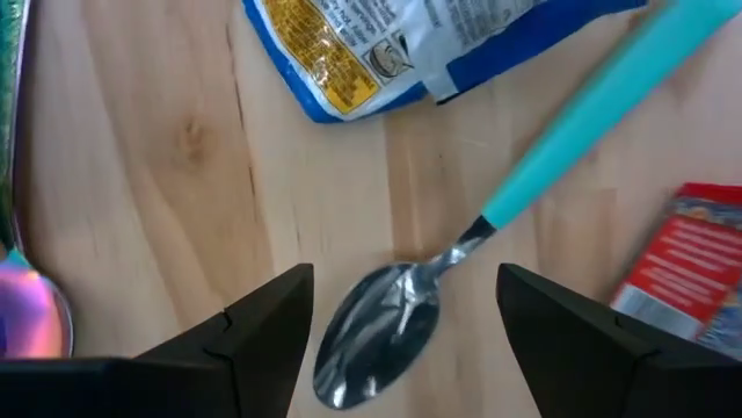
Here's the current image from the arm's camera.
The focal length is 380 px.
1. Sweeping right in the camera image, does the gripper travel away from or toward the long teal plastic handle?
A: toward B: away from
A
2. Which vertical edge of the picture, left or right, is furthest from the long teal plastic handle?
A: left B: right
A
